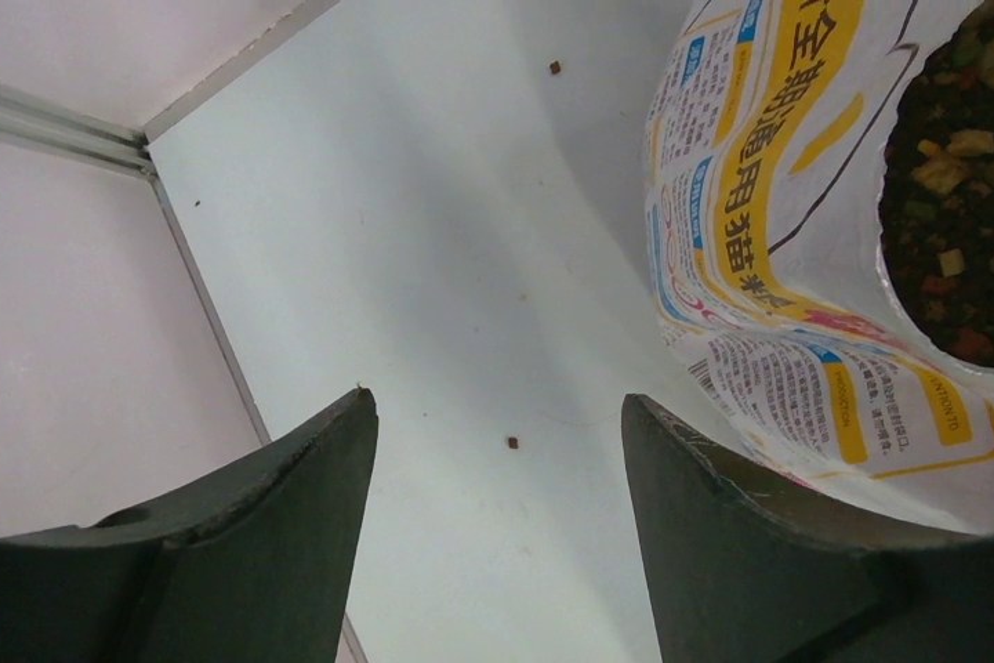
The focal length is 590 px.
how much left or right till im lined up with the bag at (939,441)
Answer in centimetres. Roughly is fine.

Right by 15 cm.

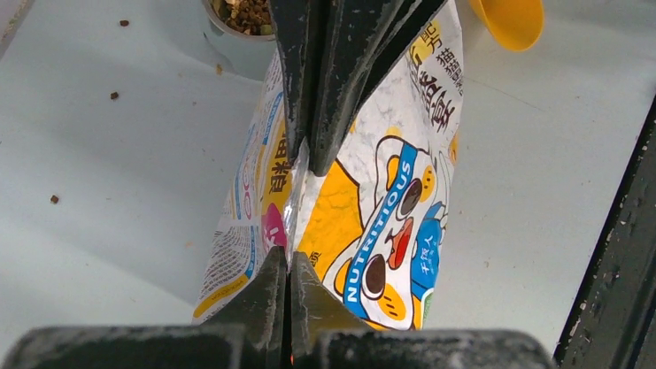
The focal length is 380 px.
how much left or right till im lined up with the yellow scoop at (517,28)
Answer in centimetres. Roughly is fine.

Right by 23 cm.

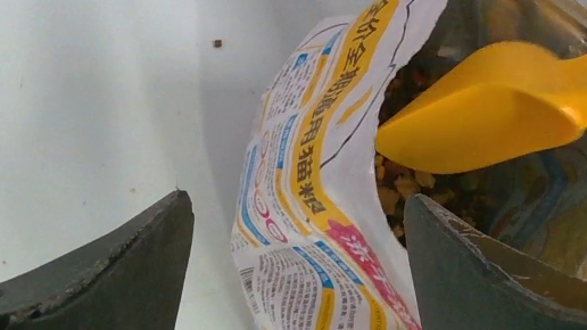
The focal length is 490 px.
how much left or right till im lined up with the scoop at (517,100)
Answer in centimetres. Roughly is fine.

Right by 10 cm.

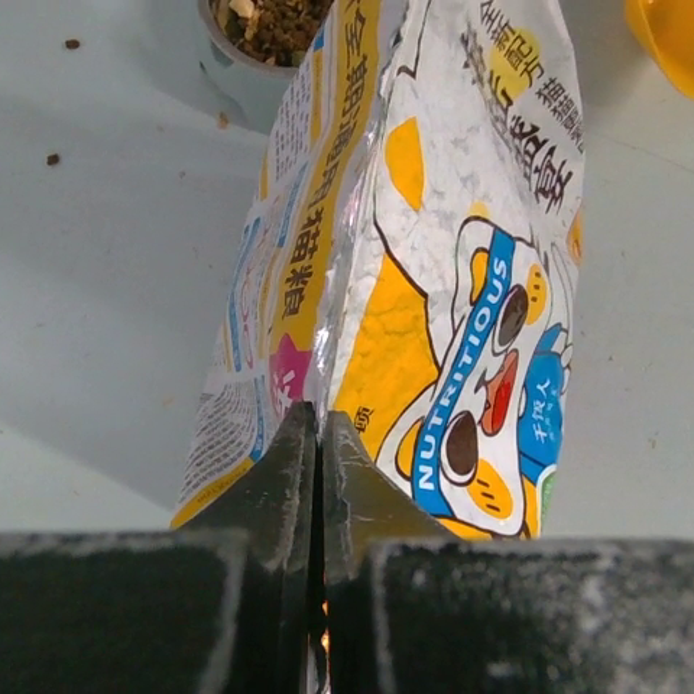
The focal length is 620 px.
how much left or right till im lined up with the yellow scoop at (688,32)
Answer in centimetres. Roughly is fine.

Right by 24 cm.

